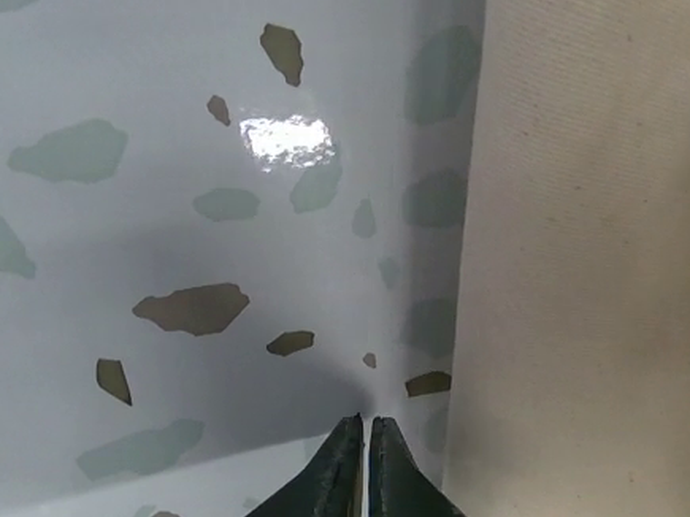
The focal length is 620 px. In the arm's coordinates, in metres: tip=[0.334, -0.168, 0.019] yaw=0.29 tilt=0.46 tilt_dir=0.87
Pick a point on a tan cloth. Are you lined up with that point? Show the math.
Tan cloth: pixel (676, 363)
Where the gripper would land: (360, 406)
Offset right in the picture: about 0.087 m
Offset up in the picture: about -0.001 m
Picture right, in the arm's axes = (cos(yaw), sin(yaw)) = (cos(0.29), sin(0.29)) = (0.958, 0.286)
Picture up, in the arm's axes = (-sin(yaw), cos(yaw)) = (-0.286, 0.958)
Move = offset right * picture right + offset up * picture up = 0.087 * (0.958, 0.286) + (-0.001) * (-0.286, 0.958) = (0.084, 0.024) m
Goal = tip + move = (0.334, -0.168) + (0.084, 0.024) = (0.418, -0.144) m
Distance to move = sqrt(0.084^2 + 0.024^2) = 0.087 m
Lined up (within 0.02 m)? 0.087 >= 0.02, so no
